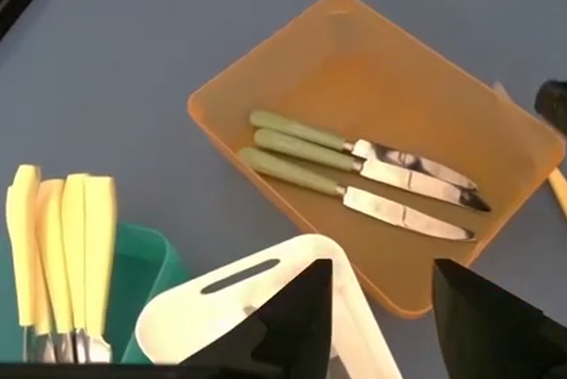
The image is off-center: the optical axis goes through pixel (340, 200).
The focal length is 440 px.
Quick one: the blade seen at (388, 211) relative to the gripper fingertips, in millimeters, axes x right, y forward, z up?
(31, 268, 9)
Suppose the fingertips of the gripper sit at the origin. Along the camera axes, x right, y forward, z up, where is the pale green handle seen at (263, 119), in millimeters?
(-83, 301, 95)
